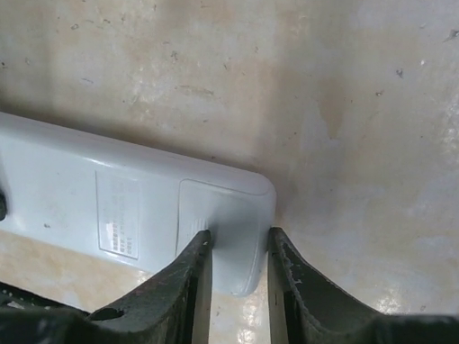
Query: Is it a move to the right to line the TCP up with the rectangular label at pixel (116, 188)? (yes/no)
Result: no
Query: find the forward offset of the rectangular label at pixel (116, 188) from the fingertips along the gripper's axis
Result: roughly 1.3 cm
